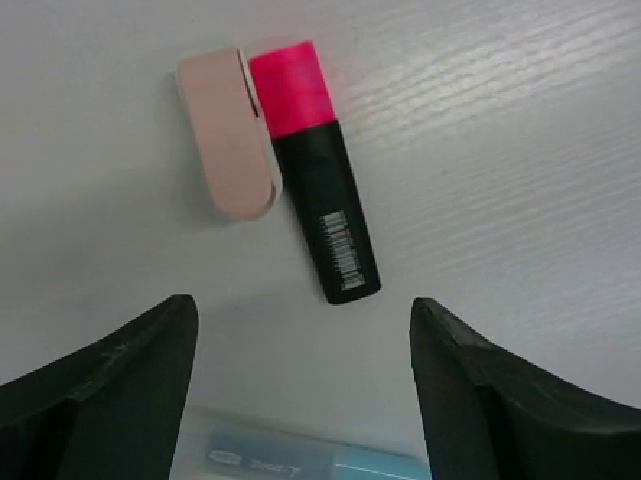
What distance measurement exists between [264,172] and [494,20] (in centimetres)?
11.5

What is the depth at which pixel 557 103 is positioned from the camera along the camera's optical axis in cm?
23.3

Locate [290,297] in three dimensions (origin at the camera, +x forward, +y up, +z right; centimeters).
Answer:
(24.0, -2.5, -1.3)

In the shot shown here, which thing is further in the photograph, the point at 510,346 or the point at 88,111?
the point at 510,346

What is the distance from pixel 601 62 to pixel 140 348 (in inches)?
8.53

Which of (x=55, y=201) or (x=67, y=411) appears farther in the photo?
(x=55, y=201)

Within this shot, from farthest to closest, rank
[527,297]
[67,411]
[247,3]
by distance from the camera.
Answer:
1. [527,297]
2. [247,3]
3. [67,411]

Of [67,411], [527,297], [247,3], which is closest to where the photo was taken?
[67,411]

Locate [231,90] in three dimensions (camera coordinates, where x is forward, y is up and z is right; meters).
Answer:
(0.199, 0.053, -0.031)

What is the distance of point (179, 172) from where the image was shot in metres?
0.231

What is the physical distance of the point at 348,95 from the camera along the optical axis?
9.05 inches

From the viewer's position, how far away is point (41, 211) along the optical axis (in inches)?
9.12

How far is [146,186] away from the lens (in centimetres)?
23.2

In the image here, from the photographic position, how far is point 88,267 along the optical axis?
0.773ft

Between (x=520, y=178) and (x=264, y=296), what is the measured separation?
0.119 m

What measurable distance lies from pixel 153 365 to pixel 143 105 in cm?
14.4

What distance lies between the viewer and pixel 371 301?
0.242 metres

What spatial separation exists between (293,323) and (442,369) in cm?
13.9

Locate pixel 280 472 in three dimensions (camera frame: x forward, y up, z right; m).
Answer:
(0.242, -0.101, -0.017)

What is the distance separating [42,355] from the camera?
240mm

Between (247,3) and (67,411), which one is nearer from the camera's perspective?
(67,411)

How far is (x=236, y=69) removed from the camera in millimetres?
202

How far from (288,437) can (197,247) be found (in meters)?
0.092
